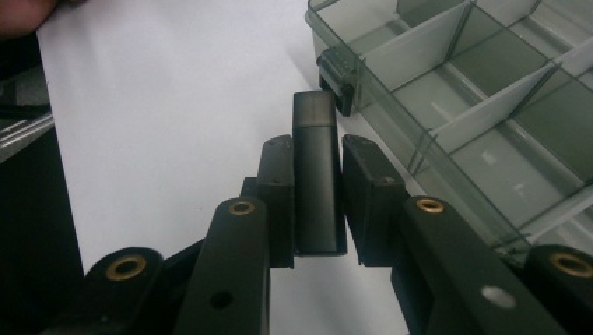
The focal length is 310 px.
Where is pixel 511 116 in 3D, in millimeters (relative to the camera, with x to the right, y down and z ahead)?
(111, -26, 156)

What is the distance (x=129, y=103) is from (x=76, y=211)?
0.246 feet

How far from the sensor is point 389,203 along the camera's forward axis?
3.01 inches

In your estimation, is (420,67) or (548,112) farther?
(420,67)

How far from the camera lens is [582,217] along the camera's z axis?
137 mm

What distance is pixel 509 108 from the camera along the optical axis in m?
0.144

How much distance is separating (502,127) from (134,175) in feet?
0.677

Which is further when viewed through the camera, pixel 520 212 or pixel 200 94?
pixel 200 94

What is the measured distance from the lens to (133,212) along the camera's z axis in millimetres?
169

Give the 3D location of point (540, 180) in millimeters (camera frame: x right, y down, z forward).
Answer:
(118, 7, 146)

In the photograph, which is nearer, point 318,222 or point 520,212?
point 318,222

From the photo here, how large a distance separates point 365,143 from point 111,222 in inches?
5.89

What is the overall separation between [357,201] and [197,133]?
0.129 metres

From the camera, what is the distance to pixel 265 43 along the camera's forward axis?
207mm

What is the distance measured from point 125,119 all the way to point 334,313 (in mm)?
173

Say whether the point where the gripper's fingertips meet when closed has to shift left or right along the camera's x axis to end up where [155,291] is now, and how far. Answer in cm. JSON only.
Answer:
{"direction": "left", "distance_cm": 3.5}

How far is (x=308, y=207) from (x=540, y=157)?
5.15 inches

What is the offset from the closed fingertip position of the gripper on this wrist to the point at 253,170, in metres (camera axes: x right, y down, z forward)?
(-0.032, -0.004, 0.057)

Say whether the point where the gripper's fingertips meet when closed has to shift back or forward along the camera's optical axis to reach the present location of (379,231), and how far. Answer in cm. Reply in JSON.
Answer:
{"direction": "back", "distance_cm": 3.3}

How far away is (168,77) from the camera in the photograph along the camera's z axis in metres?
0.207

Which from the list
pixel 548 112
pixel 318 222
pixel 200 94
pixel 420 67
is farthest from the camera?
pixel 200 94

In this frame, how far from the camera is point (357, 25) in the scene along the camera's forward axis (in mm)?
186

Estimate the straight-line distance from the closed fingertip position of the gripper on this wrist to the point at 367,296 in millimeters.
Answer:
61

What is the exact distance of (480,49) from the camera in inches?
6.07

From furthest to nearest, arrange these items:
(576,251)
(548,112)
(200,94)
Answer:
(200,94) → (548,112) → (576,251)

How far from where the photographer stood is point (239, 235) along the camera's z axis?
2.53 inches

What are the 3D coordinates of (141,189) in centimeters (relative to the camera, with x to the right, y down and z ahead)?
(-8.9, 1.3, 17.5)
